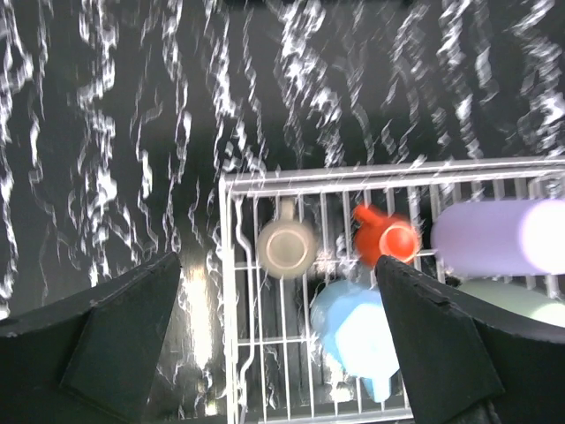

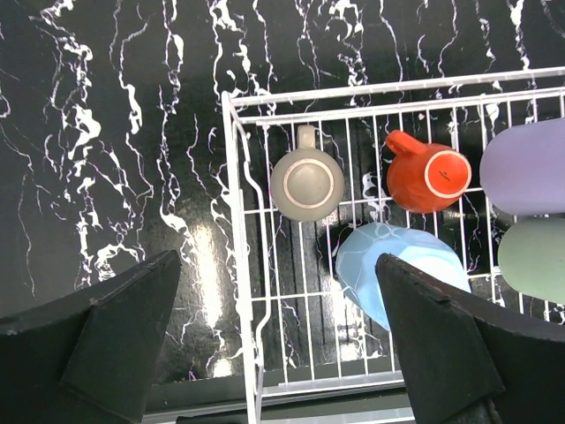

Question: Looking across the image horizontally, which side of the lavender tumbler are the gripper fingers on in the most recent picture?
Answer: left

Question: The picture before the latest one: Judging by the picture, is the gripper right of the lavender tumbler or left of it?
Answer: left

